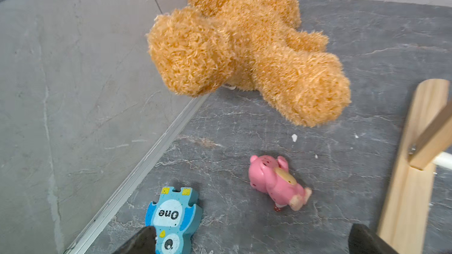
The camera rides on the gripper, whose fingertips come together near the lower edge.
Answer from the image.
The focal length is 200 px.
(1) What offset, measured in the gripper's frame, separates the fingertips from the teddy bear located at column 230, row 41?
Solution: Left: 2.2 centimetres, then up: 7.1 centimetres, then forward: 15.0 centimetres.
(2) L/R offset to the blue toy from the tips?
Solution: Left: 7.9 centimetres.
(3) Would a 4.4 centimetres advance of the TCP along its approach vector fall short of the blue toy? True or false?
Solution: True.
